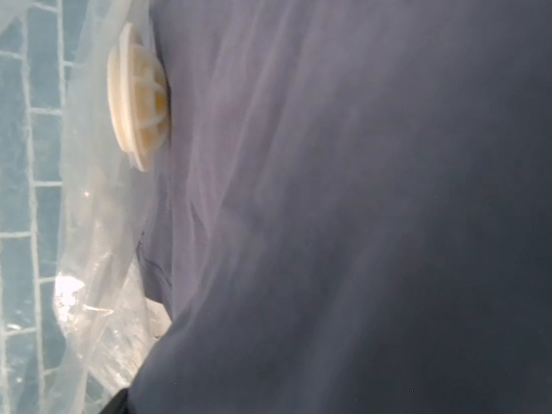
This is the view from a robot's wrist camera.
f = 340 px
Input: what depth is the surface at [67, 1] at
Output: 44.0 centimetres
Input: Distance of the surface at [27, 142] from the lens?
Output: 42.9 centimetres
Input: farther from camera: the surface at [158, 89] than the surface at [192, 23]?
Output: yes
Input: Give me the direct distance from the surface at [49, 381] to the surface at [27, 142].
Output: 31.2 centimetres
